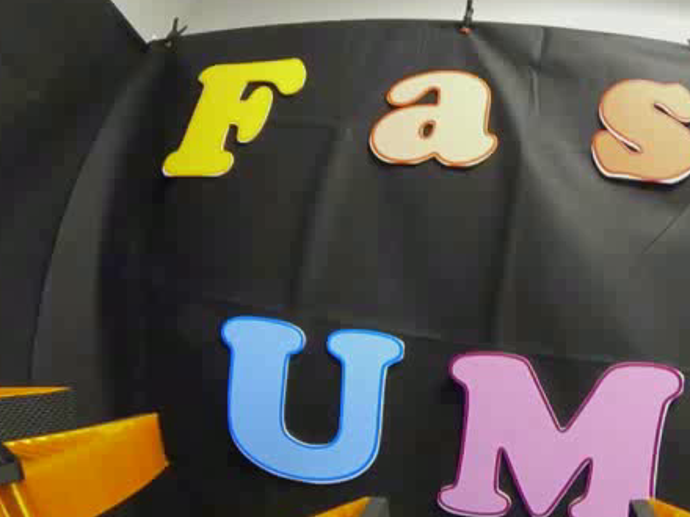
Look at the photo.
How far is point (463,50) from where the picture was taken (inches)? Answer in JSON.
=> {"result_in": 34.6}
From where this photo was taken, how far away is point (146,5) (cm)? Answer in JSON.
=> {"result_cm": 137.6}
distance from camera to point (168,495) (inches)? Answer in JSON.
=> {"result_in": 32.8}
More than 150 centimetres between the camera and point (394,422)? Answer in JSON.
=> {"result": false}
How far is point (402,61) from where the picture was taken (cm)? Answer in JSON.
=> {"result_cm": 90.6}
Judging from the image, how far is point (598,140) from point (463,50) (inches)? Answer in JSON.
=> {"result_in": 13.3}
